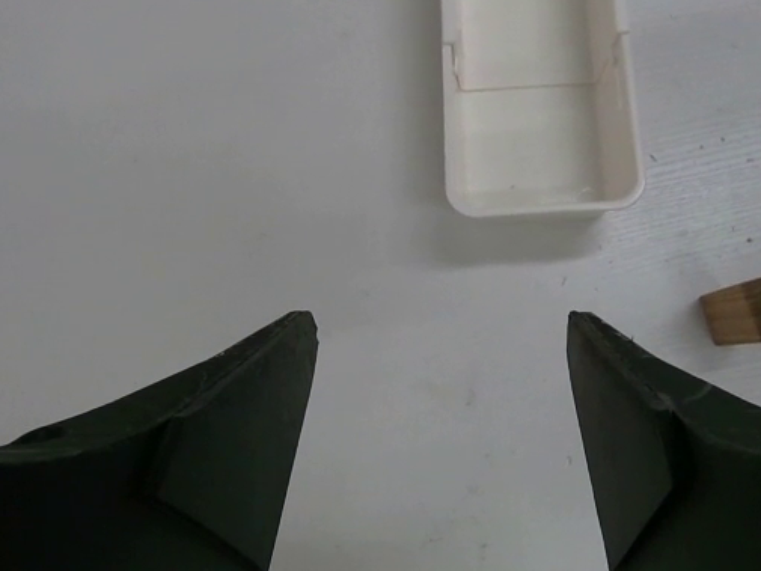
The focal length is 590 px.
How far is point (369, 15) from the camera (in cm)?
37.8
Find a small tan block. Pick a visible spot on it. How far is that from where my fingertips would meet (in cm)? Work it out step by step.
Where the fingertips would meet: pixel (436, 324), depth ≈ 14.9 cm
Small tan block: pixel (745, 312), depth ≈ 28.5 cm
Ahead = object depth - fingertip depth = 28.5 - 14.9 = 13.6 cm
Right of the fingertips ≈ 14.4 cm
Down from the fingertips ≈ 0.9 cm
Total distance = √(ahead² + right² + down²) = √(13.6² + 14.4² + 0.9²) = 19.8 cm
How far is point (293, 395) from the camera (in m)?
0.13
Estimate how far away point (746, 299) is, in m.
0.28
